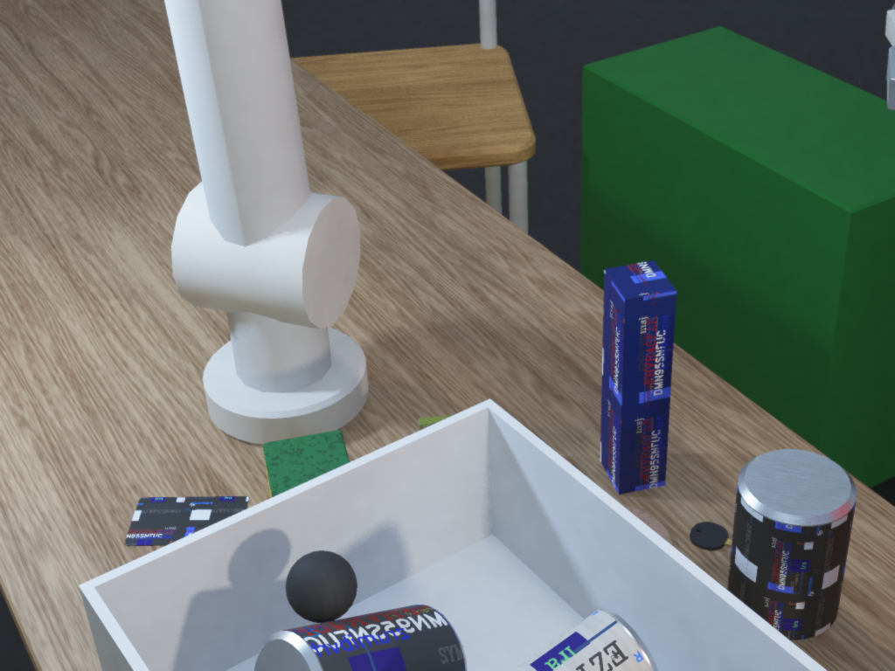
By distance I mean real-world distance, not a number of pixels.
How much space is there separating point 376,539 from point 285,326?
21.8cm

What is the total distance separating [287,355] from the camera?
1.067m

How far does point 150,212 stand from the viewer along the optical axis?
1.428m

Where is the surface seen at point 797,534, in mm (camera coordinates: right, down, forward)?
(217, 123, 828)

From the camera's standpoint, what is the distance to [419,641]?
2.582 feet

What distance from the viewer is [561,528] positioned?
88.8 centimetres

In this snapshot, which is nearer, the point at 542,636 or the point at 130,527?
the point at 542,636

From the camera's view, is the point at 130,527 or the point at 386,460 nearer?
the point at 386,460

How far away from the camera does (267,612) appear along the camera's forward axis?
0.882 metres

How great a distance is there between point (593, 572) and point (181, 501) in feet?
1.122

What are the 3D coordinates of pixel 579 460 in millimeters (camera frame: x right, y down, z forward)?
(104, 98, 1052)

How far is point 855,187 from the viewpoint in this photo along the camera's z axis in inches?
67.11

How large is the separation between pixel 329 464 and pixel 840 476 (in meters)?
0.370

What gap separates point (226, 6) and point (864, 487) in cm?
58.3

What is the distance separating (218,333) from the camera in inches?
48.31

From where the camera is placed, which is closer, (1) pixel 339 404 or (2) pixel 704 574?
(2) pixel 704 574

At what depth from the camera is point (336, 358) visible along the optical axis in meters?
1.123
